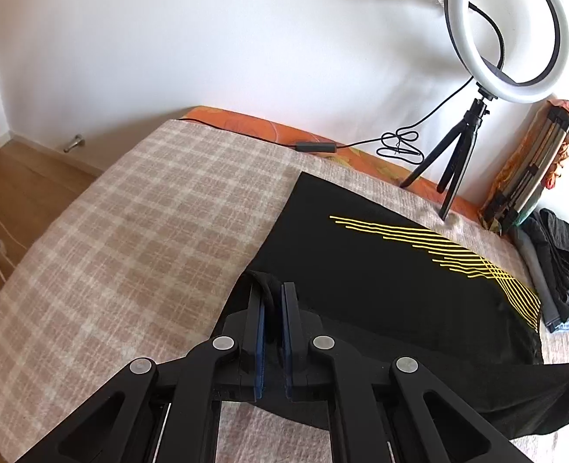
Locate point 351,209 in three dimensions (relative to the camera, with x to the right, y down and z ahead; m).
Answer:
(0.089, -0.028, 0.344)

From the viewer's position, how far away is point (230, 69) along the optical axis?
1.428ft

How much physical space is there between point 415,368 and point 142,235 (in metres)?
0.276

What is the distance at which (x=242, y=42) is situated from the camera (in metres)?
0.395

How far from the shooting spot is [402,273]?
294mm

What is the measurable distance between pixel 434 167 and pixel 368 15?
0.309 meters

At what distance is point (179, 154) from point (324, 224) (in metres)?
0.228

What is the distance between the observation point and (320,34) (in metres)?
0.357

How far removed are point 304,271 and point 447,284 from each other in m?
0.196

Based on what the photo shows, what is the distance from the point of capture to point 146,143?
359 mm

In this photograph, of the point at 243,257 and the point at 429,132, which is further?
the point at 429,132

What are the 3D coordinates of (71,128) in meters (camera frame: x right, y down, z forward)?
(-0.709, -0.336, 0.637)

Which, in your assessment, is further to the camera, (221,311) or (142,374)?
(221,311)

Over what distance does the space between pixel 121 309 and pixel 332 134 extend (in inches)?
17.54

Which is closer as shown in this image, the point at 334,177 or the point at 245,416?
the point at 245,416

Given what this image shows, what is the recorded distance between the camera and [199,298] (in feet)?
0.764

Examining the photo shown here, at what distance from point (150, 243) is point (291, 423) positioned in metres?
0.218

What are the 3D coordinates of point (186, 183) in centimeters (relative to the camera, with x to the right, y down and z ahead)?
(-12.4, -6.0, 32.0)

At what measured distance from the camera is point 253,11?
0.349m

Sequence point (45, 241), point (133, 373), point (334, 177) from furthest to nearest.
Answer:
point (334, 177)
point (45, 241)
point (133, 373)

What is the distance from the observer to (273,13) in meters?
0.346

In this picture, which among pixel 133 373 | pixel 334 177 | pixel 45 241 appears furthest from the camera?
pixel 334 177

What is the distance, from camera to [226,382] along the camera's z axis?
0.217 feet
